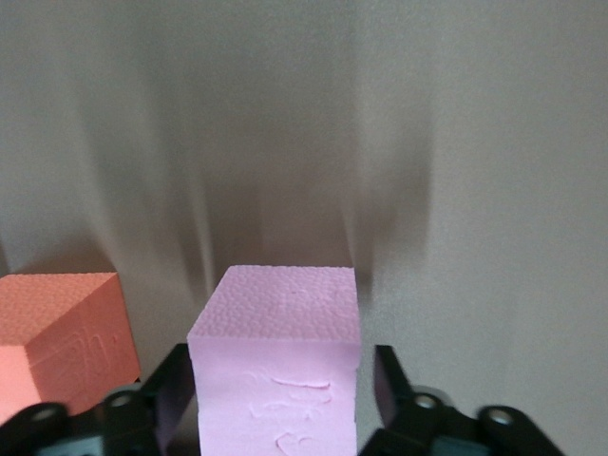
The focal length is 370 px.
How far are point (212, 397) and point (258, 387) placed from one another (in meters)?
0.017

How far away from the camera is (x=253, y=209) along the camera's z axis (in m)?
0.168

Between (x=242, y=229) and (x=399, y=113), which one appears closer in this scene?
(x=399, y=113)

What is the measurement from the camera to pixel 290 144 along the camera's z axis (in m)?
0.158

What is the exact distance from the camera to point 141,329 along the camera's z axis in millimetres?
194

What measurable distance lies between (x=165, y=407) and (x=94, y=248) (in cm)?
9.5

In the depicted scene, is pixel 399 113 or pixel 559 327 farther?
pixel 559 327

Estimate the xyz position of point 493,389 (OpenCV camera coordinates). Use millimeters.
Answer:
(97, 82, 190)

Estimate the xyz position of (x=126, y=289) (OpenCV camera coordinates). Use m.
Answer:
(-0.092, 0.029, 0.187)

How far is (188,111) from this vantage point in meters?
0.156

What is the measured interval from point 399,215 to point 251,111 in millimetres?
78

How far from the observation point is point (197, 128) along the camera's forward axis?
0.520 ft

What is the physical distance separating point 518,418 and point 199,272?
0.460 feet

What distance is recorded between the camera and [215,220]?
0.562 ft

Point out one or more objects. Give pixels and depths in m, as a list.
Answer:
- orange block (58, 332): 0.146 m

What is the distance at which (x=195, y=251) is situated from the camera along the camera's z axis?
0.177 metres

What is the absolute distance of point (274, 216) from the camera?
16.9cm
